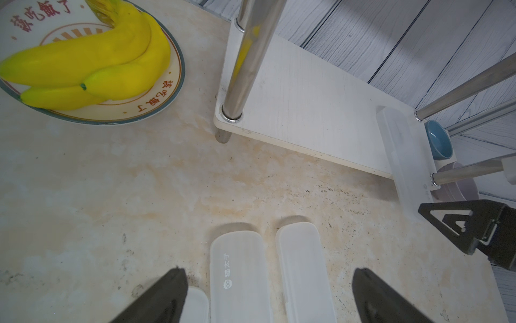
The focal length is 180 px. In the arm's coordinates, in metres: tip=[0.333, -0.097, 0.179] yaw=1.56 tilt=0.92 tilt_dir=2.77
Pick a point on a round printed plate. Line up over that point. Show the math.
Round printed plate: pixel (51, 28)
Going straight down, the gripper lands at: (213, 258)
Error right in the picture: about -0.224 m
Error up in the picture: about 0.253 m
Picture right, in the arm's axes = (cos(yaw), sin(yaw)) = (cos(1.56), sin(1.56)) = (0.011, 1.000)
Picture up, in the arm's axes = (-sin(yaw), cos(yaw)) = (-1.000, 0.011)
Move = error right * picture right + error up * picture up = -0.224 * (0.011, 1.000) + 0.253 * (-1.000, 0.011) = (-0.255, -0.221) m
Target = tip + move = (0.333, -0.097) + (-0.255, -0.221) = (0.078, -0.318) m
Distance to move = sqrt((-0.255)^2 + (-0.221)^2) = 0.337 m
Lined up to begin with (within 0.02 m)? 0.337 >= 0.02, so no
